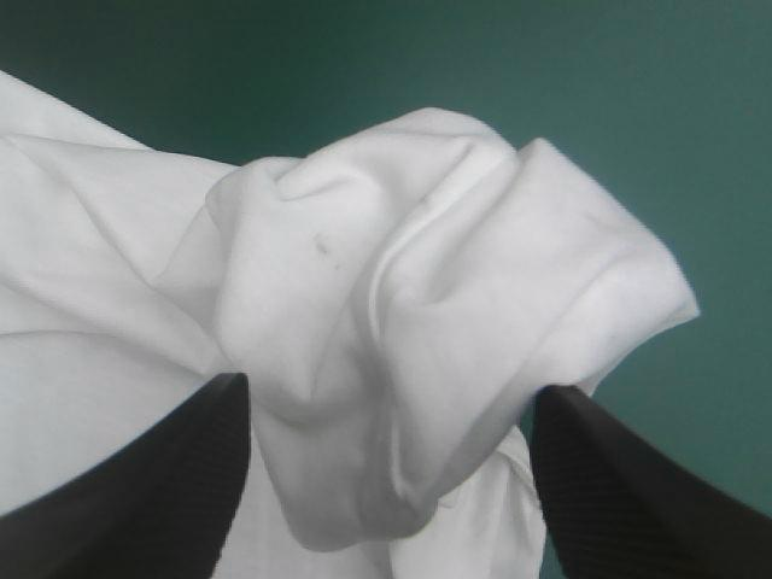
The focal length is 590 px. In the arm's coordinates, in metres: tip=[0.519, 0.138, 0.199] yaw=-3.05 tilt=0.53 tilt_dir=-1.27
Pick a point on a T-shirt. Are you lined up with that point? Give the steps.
T-shirt: pixel (421, 278)
Going straight down, the gripper lands at: (391, 418)
Gap right in the picture ≈ 0.006 m
Gap up in the picture ≈ 0.029 m
Picture right, in the arm's axes = (cos(yaw), sin(yaw)) = (cos(-3.05), sin(-3.05)) = (-0.996, -0.091)
Picture up, in the arm's axes = (-sin(yaw), cos(yaw)) = (0.091, -0.996)
Move = gap right · picture right + gap up · picture up = 0.006 · (-0.996, -0.091) + 0.029 · (0.091, -0.996) = (-0.003, -0.029) m
Target = tip + move = (0.519, 0.138) + (-0.003, -0.029) = (0.516, 0.109) m
Length of the move = √((-0.003)² + (-0.029)²) = 0.029 m
Lined up (within 0.02 m)? 0.029 ≥ 0.02, so no
